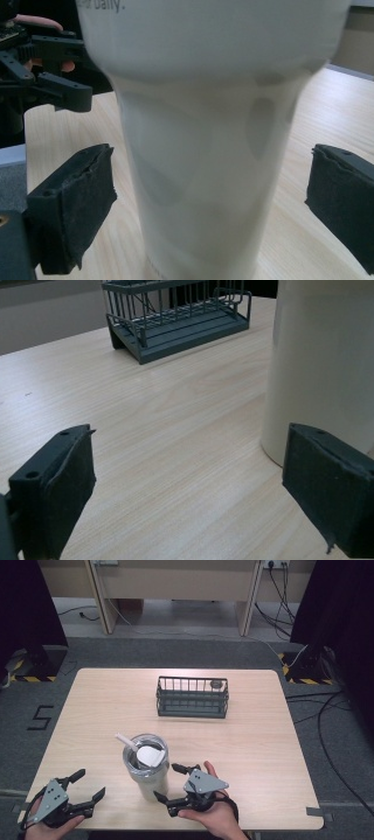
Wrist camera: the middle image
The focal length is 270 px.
> The surface at 236,384 vs the tumbler at 340,358: is the first one farther from the camera?
yes
> depth from camera for the surface at 315,320
Give it in cm.
roughly 15.8 centimeters
> Estimate depth: the surface at 249,395. Give it in cm.
roughly 30.9 centimeters
> Does the surface at 127,466 or the surface at 183,410 sit farther from the camera?
the surface at 183,410
> Say the depth of the surface at 2,496. Give it in cm.
roughly 6.1 centimeters
